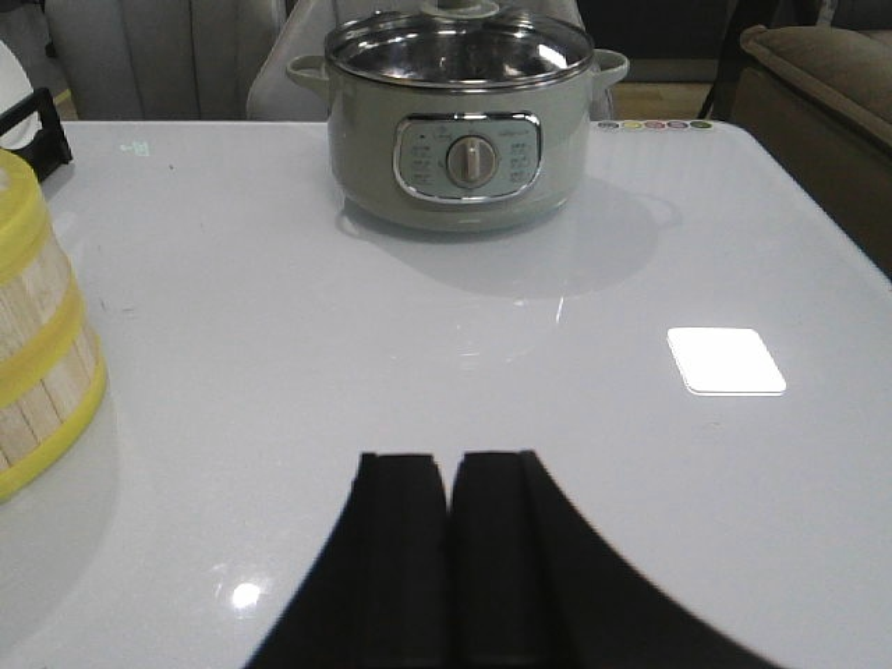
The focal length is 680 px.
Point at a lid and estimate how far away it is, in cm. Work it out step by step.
Location: (388, 52)
Endpoints: (326, 54), (592, 45)
Apparent span = √((592 − 326)² + (54 − 45)²) = 266 px
Physical span ≈ 23.3 cm
Depth = focal length × physical span ÷ apparent span = 680 × 23.3 ÷ 266 = 59.6 cm
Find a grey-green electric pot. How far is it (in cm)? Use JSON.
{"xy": [460, 114], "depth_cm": 53.2}
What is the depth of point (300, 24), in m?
0.92
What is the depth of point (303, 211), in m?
0.67
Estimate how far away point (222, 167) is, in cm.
74.0
